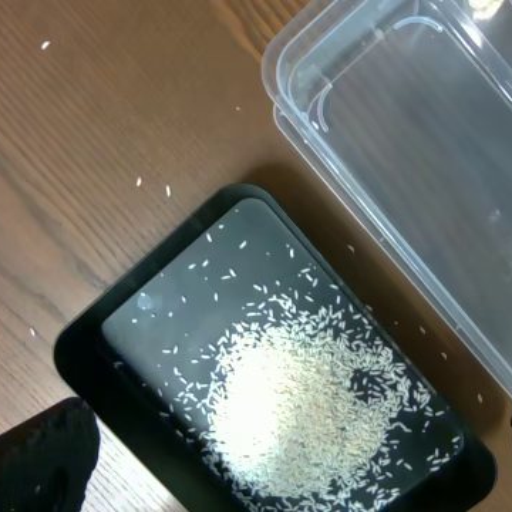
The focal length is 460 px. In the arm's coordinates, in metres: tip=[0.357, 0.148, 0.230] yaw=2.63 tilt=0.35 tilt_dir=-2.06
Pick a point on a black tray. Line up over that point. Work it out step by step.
Black tray: at (104, 370)
Going straight down, the gripper lands at: (302, 267)
Error right in the image ≈ -0.148 m
Error up in the image ≈ -0.079 m
Image right, in the arm's axes = (cos(yaw), sin(yaw)) = (cos(2.63), sin(2.63)) = (-0.872, 0.490)
Image up, in the arm's axes = (-sin(yaw), cos(yaw)) = (-0.490, -0.872)
Move = error right × image right + error up × image up = -0.148 × (-0.872, 0.490) + (-0.079) × (-0.490, -0.872) = (0.168, -0.004) m
Goal = tip + move = (0.357, 0.148) + (0.168, -0.004) = (0.525, 0.144) m
Length of the move = √(0.168² + (-0.004)²) = 0.168 m
Lined up to begin with (within 0.02 m)? 0.168 ≥ 0.02, so no
